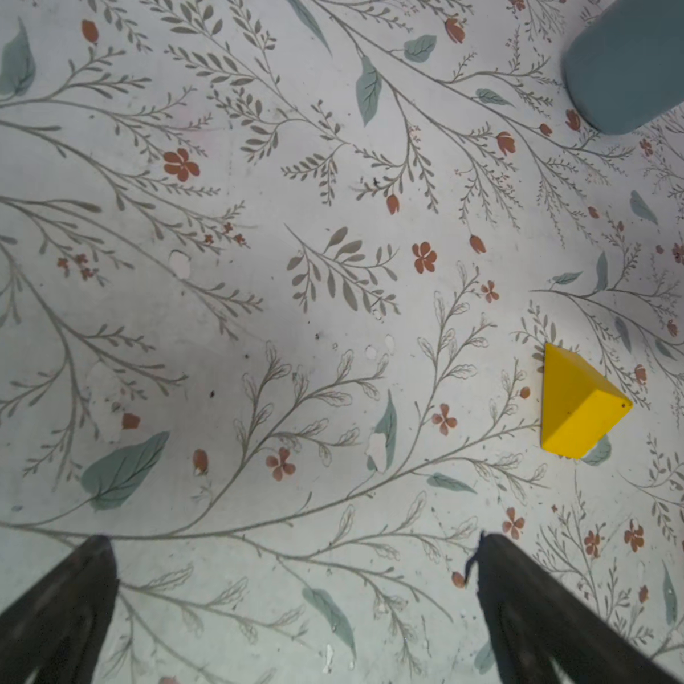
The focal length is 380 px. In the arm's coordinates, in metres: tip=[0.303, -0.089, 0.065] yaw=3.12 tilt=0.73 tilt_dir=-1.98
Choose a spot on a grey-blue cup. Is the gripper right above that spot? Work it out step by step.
Grey-blue cup: at (654, 51)
Going straight down, the gripper lands at: (245, 507)
Error right in the picture: about 0.227 m
Error up in the picture: about 0.231 m
Picture right, in the arm's axes = (cos(yaw), sin(yaw)) = (cos(3.12), sin(3.12)) = (-1.000, 0.022)
Picture up, in the arm's axes = (-sin(yaw), cos(yaw)) = (-0.022, -1.000)
Move = error right * picture right + error up * picture up = 0.227 * (-1.000, 0.022) + 0.231 * (-0.022, -1.000) = (-0.232, -0.226) m
New position = tip + move = (0.303, -0.089) + (-0.232, -0.226) = (0.071, -0.315) m
Length of the move = sqrt((-0.232)^2 + (-0.226)^2) = 0.324 m
Lined up (within 0.02 m)? 0.324 >= 0.02, so no
